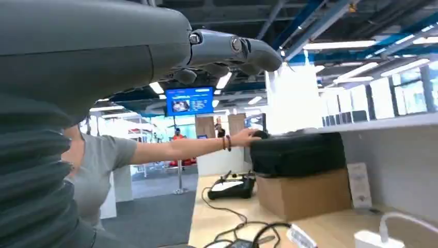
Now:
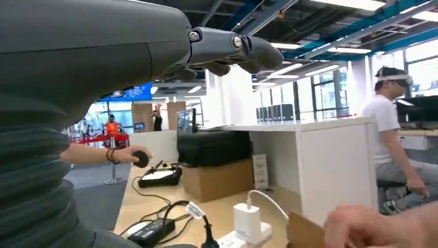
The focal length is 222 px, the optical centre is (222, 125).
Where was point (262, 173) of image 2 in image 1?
[361, 188]
